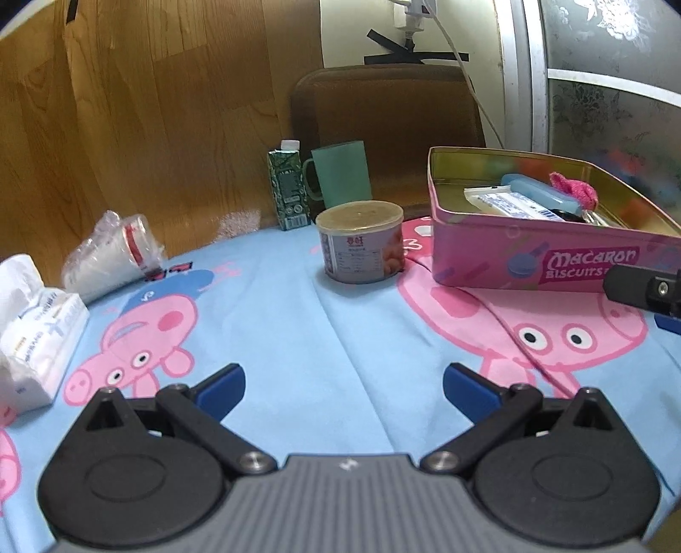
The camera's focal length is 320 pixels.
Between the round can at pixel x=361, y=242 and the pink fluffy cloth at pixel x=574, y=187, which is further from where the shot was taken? the pink fluffy cloth
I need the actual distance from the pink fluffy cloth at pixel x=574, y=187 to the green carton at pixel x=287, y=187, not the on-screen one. roughly 40.7 cm
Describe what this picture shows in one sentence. A black gripper with blue pads faces a table holding a pink biscuit tin, a round can, a mug, a small carton, a plastic-wrapped stack of white cups and a white packet of tissues.
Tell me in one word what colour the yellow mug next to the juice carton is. Green
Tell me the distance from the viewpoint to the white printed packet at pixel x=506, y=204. roughly 29.0 cm
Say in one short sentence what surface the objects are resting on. They are on a table covered with a light blue cloth printed with pink cartoon pigs.
